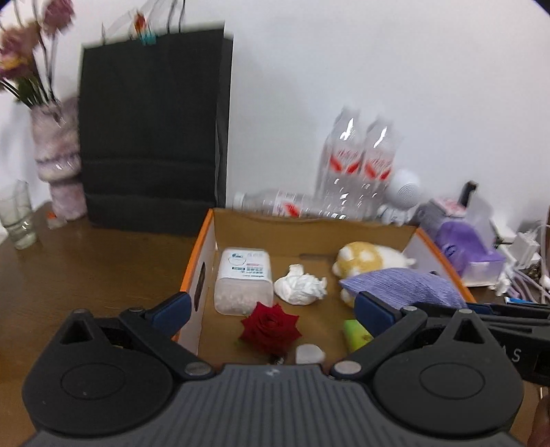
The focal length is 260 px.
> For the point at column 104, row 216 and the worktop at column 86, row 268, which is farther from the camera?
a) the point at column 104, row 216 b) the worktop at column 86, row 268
a
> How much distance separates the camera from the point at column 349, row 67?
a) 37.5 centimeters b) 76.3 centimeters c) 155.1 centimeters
a
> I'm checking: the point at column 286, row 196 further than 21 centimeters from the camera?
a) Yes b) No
a
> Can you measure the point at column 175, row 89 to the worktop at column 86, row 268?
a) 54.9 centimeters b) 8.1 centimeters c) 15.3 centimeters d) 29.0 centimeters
d
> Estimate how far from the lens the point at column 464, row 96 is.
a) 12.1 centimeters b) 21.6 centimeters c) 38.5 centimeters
c
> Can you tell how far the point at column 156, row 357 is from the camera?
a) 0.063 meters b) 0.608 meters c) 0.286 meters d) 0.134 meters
a
